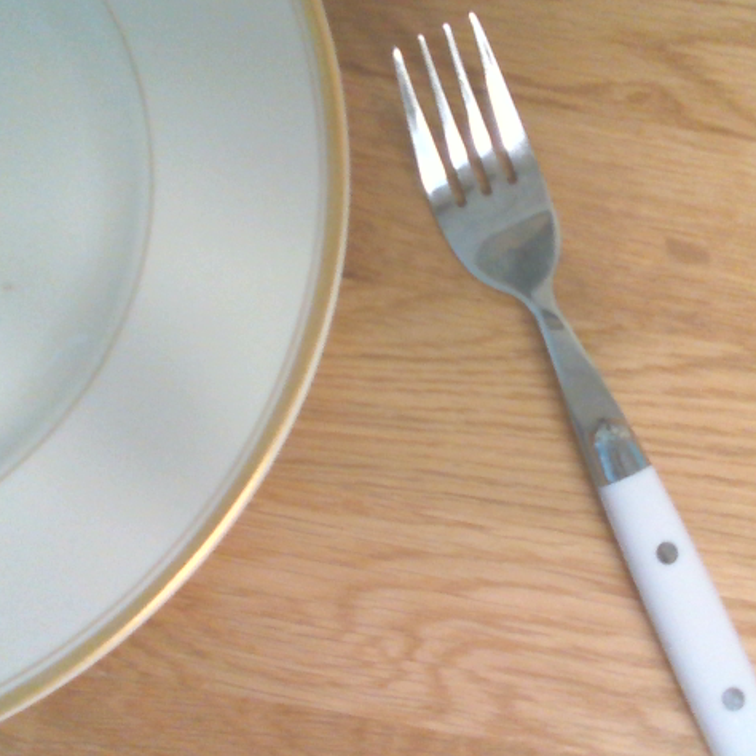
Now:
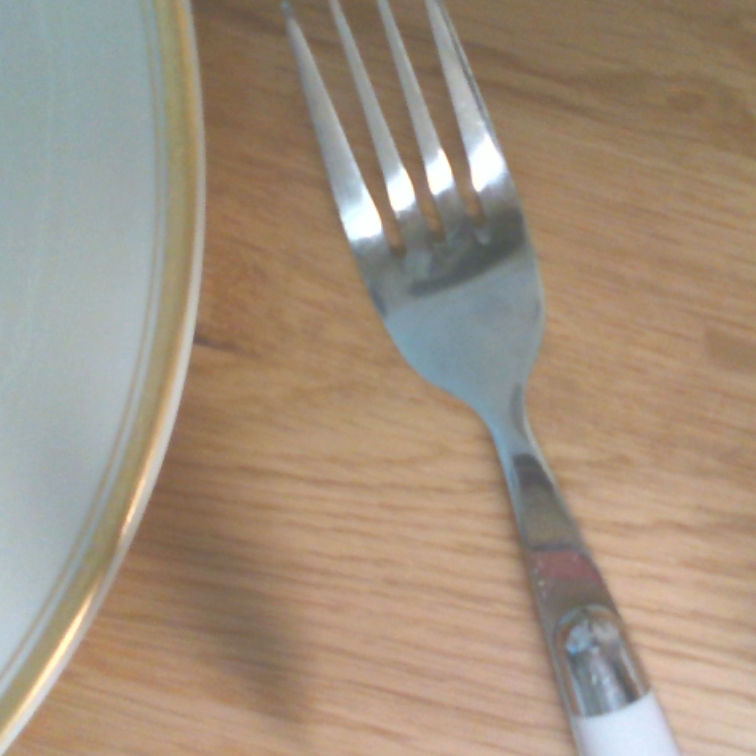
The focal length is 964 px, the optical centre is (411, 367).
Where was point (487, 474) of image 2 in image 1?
[529, 345]
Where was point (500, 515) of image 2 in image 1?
[541, 371]
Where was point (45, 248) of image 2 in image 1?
[243, 203]
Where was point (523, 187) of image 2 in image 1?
[539, 157]
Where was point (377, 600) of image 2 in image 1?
[462, 435]
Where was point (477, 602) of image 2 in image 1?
[530, 431]
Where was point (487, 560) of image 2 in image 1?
[534, 402]
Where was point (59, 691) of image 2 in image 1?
[249, 515]
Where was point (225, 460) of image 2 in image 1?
[353, 348]
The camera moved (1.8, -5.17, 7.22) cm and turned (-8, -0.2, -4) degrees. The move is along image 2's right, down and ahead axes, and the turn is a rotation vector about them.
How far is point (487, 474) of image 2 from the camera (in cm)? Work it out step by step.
In image 1: (529, 345)
Lens distortion: small
Corrected for the turn = (529, 345) rotated by (8, 0.2, 4) degrees = (540, 218)
Parallax in y = 218 - 474 = -256 px
Pixels from centre = 218 - 367 = -149 px
Depth = (focal length · move down - pixels from centre · move ahead) / parallax = (964 · (-5.17) - (-149) · 7.22) / (-256) = (-4983.88 - (-1075.78)) / (-256) = -3908.1 / (-256) = 15.3 cm
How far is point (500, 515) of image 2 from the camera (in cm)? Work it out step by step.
In image 1: (541, 371)
Lens distortion: small
Corrected for the turn = (541, 371) rotated by (8, 0.2, 4) degrees = (550, 245)
Parallax in y = 245 - 515 = -270 px
Pixels from centre = 245 - 367 = -122 px
Depth = (focal length · move down - pixels from centre · move ahead) / parallax = (964 · (-5.17) - (-122) · 7.22) / (-270) = (-4983.88 - (-880.84)) / (-270) = -4103.04 / (-270) = 15.2 cm
